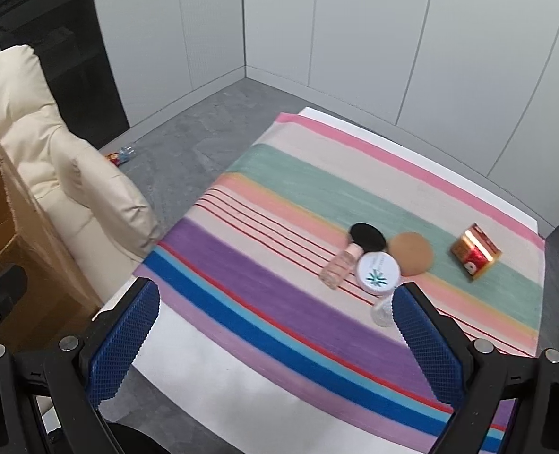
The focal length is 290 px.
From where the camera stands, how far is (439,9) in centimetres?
67.4

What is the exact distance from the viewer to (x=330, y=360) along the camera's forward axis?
0.30 m

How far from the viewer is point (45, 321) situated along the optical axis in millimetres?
241

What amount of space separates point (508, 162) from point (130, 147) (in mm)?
1597

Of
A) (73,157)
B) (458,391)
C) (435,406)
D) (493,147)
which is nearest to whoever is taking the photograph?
(458,391)

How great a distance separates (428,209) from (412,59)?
80.8 cm

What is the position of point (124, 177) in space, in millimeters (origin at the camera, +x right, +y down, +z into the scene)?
(-215, -64, 358)

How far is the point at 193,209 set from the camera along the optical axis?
412mm

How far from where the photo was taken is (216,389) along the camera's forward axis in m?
0.28

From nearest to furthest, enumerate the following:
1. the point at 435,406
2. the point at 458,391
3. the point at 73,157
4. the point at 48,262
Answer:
the point at 458,391 < the point at 48,262 < the point at 435,406 < the point at 73,157

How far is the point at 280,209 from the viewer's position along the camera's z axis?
0.42 metres

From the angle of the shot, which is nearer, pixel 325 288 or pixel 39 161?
pixel 325 288

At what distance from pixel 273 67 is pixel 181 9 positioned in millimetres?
583

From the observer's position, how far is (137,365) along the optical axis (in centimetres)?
28.5

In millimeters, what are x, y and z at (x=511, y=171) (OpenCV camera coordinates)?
(954, -198, 894)

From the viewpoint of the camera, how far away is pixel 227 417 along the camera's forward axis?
0.26 m

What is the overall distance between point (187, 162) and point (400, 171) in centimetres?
89.0

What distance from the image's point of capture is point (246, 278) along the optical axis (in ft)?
1.17

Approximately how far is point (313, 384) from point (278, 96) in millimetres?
1392

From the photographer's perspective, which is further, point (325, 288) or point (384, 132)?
point (384, 132)

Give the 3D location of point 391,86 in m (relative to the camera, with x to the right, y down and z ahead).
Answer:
(0.466, -0.570, 1.035)

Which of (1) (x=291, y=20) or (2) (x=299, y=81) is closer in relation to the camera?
(1) (x=291, y=20)
